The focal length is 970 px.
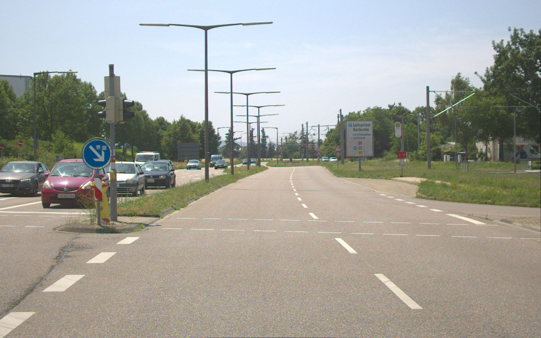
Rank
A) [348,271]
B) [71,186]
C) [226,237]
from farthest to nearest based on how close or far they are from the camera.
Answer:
1. [71,186]
2. [226,237]
3. [348,271]

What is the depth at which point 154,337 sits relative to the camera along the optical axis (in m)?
8.21

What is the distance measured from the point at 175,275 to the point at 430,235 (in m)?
8.56

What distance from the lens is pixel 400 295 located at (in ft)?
35.4

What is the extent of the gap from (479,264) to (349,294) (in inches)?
154

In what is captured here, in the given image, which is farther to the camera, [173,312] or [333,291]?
[333,291]

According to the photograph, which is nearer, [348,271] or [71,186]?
[348,271]

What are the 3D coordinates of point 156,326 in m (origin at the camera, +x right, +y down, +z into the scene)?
(-1.02, 1.47, 8.85)

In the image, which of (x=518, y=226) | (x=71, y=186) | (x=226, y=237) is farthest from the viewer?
(x=71, y=186)

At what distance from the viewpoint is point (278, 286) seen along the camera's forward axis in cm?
1141

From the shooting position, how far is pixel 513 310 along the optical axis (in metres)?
9.84

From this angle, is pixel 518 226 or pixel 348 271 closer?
pixel 348 271

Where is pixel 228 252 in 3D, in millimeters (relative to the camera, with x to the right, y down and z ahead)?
(-640, 1388, 15514)

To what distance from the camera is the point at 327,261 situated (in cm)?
1425

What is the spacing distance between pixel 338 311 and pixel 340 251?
6223mm

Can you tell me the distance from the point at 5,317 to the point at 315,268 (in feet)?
17.1

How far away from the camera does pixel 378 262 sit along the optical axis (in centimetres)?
1431

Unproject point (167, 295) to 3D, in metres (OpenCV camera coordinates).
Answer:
(-1.11, 1.41, 10.53)

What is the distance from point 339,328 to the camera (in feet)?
28.5

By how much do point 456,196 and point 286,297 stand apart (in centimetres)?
2825

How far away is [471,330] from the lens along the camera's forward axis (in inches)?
343

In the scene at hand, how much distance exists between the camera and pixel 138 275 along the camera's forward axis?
1246cm

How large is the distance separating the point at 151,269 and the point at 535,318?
569 cm
